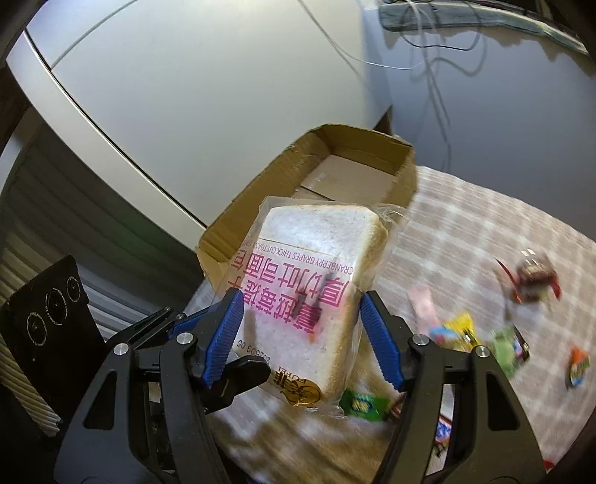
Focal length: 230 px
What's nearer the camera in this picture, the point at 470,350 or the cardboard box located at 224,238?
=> The point at 470,350.
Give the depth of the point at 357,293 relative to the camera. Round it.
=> 0.10 m.
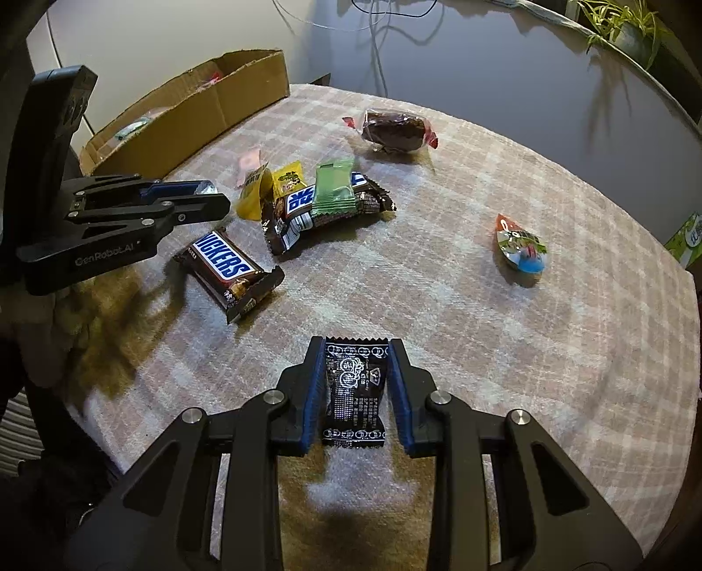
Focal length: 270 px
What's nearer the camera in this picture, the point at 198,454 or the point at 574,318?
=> The point at 198,454.
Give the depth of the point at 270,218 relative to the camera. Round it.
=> 0.16 m.
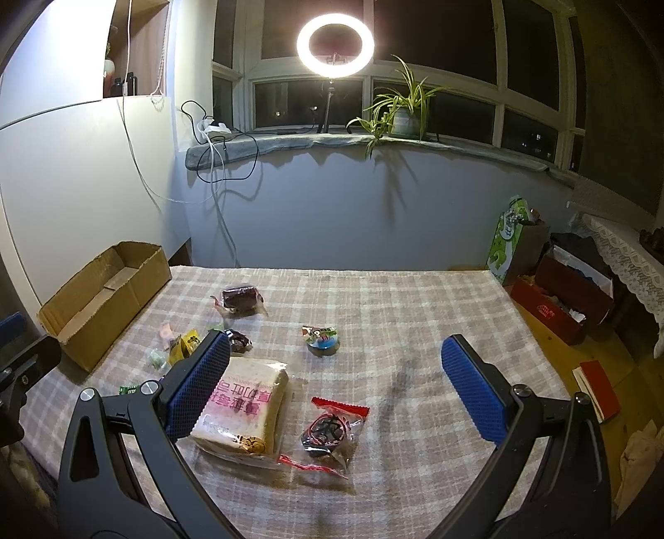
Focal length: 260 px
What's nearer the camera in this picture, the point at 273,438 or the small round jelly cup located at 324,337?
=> The point at 273,438.
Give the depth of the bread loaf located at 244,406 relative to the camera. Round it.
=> 0.18 m.
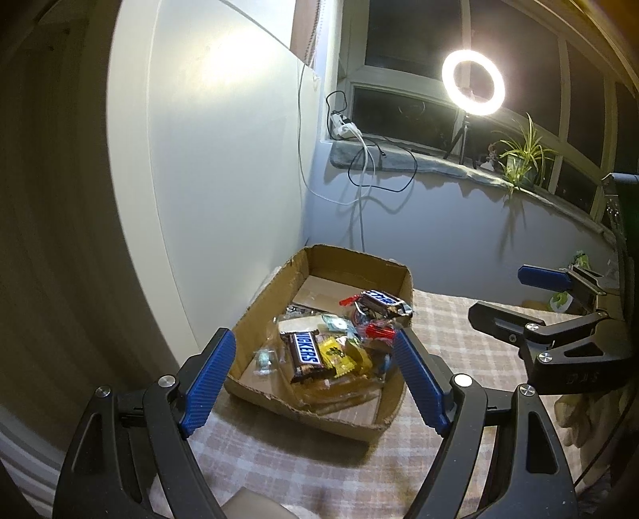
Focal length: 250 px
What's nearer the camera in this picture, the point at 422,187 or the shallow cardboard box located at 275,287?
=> The shallow cardboard box located at 275,287.
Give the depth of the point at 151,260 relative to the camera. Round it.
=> 0.14 m.
